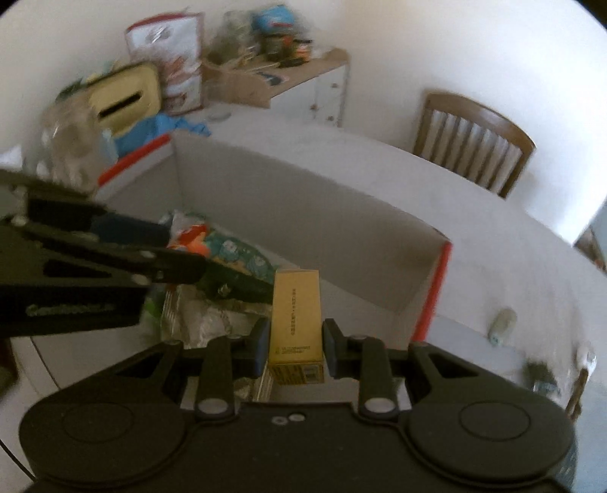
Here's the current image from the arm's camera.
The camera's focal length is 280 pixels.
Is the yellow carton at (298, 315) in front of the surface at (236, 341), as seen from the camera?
nope
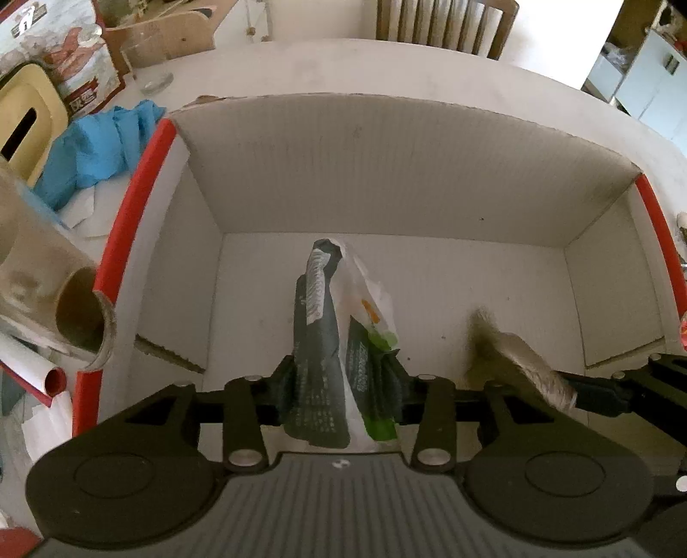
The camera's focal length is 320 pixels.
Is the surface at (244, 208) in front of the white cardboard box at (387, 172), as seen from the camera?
nope
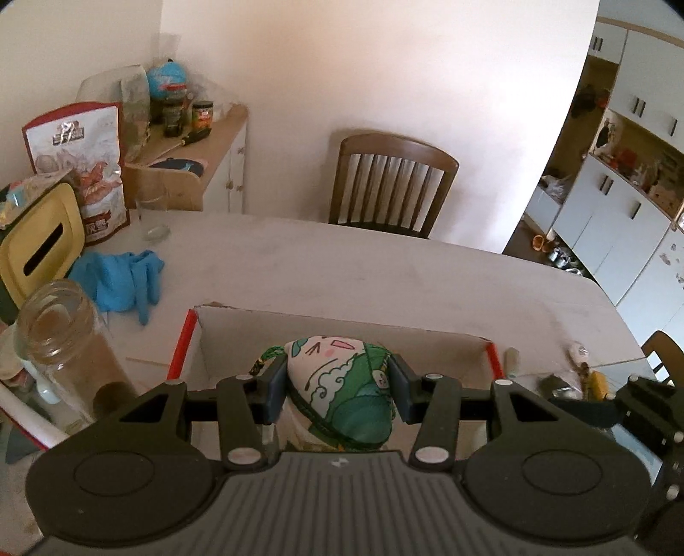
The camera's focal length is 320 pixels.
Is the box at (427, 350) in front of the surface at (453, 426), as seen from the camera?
nope
